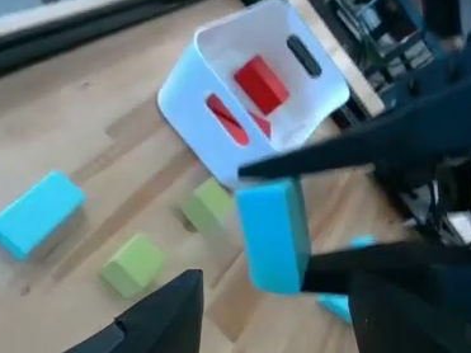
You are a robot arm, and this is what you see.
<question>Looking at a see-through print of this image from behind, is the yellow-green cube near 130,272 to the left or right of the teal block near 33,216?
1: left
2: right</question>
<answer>1</answer>
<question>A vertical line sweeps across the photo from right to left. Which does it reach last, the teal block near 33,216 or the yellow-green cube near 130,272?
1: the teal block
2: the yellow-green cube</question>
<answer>1</answer>
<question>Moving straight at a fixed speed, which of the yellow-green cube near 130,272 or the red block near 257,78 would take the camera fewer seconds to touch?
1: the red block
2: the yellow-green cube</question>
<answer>2</answer>
